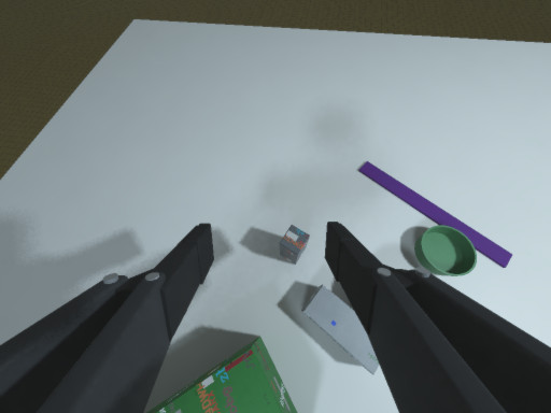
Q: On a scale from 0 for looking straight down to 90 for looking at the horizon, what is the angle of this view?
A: Approximately 25 deg
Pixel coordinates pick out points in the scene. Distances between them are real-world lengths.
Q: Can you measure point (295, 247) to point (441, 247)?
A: Approximately 17.1 centimetres
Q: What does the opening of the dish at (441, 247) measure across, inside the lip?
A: Approximately 5.0 centimetres
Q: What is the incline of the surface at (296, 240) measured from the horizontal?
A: Approximately 0 deg
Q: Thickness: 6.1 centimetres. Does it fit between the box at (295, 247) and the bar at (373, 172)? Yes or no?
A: Yes
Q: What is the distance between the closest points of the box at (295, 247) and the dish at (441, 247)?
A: Approximately 12.0 centimetres
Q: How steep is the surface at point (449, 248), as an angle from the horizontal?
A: Approximately 0 deg
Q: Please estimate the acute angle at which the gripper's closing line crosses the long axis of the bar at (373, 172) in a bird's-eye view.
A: Approximately 45 deg
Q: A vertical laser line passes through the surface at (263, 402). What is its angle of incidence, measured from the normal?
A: Approximately 0 deg
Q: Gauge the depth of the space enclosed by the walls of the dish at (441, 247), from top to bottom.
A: Approximately 1.4 centimetres
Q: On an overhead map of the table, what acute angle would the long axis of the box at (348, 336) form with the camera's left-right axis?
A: Approximately 40 deg
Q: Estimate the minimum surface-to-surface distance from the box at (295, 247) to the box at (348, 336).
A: Approximately 3.3 centimetres
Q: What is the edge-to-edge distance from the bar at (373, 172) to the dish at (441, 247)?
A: Approximately 0.8 centimetres
